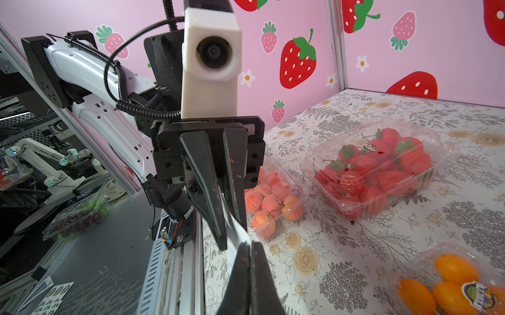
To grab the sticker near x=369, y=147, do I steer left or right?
right
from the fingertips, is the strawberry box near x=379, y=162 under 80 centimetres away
yes
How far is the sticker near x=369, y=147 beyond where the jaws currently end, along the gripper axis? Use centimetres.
22.9 centimetres
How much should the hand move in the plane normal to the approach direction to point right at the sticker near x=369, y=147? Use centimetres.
right by 21.2 centimetres and down by 4.3 centimetres
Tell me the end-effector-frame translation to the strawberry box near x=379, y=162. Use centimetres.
right by 22.5 centimetres, down by 6.1 centimetres and forward by 20.9 centimetres
